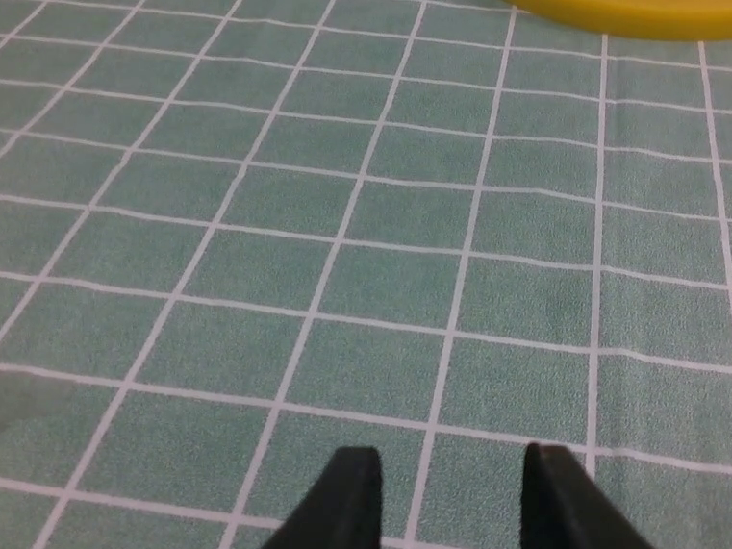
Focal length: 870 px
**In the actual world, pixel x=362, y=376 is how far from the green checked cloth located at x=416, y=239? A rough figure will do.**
3 inches

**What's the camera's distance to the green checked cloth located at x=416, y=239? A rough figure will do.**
12 inches

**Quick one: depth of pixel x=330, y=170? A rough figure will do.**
14 inches

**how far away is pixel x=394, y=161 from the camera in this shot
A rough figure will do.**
14 inches

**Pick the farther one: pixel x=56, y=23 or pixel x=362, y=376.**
pixel x=56, y=23

